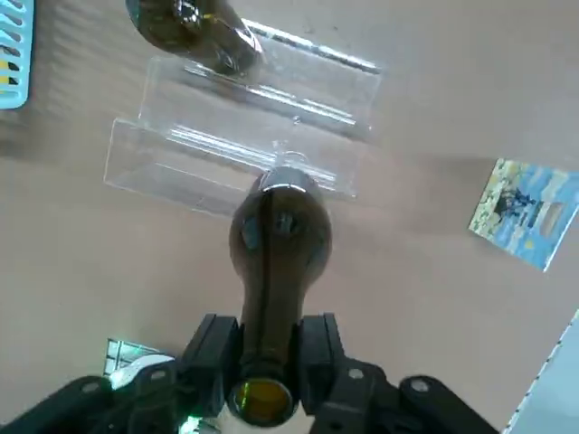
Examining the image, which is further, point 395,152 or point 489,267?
point 489,267

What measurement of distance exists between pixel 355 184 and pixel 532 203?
9.35 inches

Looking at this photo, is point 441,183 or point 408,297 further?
point 408,297

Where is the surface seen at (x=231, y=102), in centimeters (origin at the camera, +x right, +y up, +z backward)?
(-9.1, 17.7, -52.1)

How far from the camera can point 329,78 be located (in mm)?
509

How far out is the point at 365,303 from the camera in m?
0.608

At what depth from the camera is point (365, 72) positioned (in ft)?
1.661

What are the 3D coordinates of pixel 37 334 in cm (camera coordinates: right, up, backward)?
(-47.1, -21.2, -64.1)

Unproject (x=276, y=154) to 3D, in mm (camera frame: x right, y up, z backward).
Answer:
(-25, 103, -541)

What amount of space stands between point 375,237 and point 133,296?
17.01 inches

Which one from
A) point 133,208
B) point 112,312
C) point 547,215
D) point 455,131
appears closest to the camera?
point 547,215

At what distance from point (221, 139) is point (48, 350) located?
1.705ft

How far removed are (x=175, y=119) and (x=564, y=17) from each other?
0.571 metres

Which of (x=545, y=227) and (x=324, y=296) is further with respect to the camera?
(x=324, y=296)

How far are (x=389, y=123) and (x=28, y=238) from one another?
622 millimetres

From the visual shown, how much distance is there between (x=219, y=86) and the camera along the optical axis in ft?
1.690

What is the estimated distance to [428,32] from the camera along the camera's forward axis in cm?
49.0

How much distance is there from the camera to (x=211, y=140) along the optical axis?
537 millimetres

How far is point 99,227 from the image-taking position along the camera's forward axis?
58.0cm

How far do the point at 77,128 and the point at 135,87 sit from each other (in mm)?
115

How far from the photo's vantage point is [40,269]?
1.982ft

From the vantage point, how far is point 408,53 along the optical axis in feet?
1.634

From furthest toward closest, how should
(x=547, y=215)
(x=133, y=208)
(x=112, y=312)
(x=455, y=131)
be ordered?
(x=112, y=312) → (x=133, y=208) → (x=455, y=131) → (x=547, y=215)
